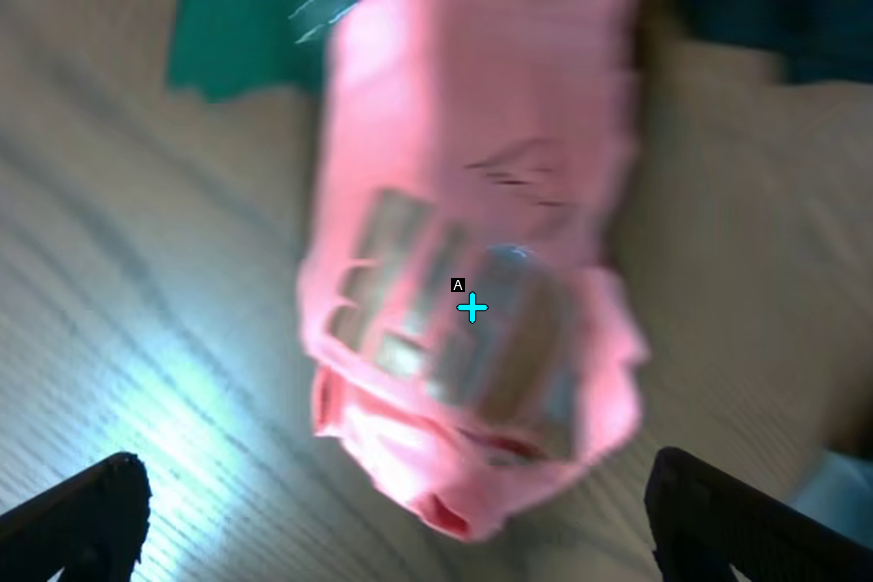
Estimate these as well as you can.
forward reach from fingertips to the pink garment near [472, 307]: 10.0 cm
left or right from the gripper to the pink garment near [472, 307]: right
